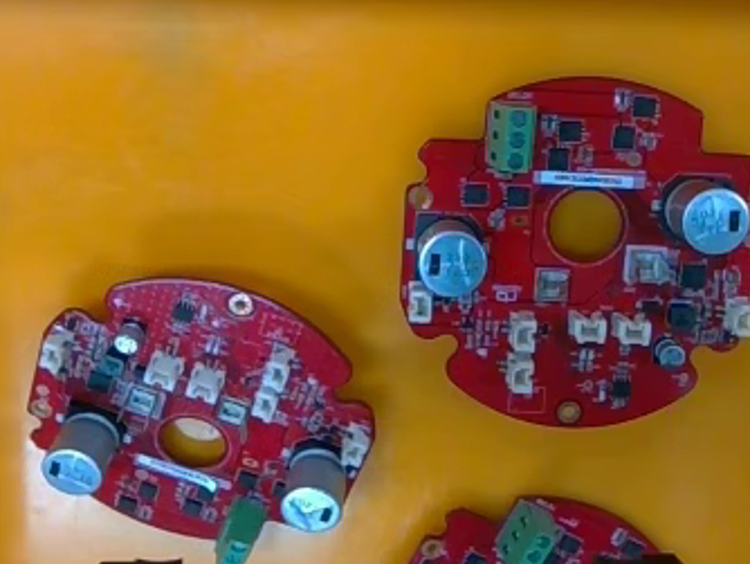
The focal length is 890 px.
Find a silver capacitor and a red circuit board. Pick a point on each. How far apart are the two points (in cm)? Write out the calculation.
Silver capacitor: at (84, 448), depth ≈ 23.0 cm
Red circuit board: at (627, 142), depth ≈ 22.1 cm
Offset in the image plane ≈ 16.1 cm
Depth offset = 23.0 - 22.1 = 0.9 cm
Total distance = √(offset in the image plane² + depth offset²) = √(16.1² + 0.9²) = 16.1 cm
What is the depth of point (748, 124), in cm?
22.3
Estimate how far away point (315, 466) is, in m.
0.23
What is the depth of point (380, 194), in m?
0.23
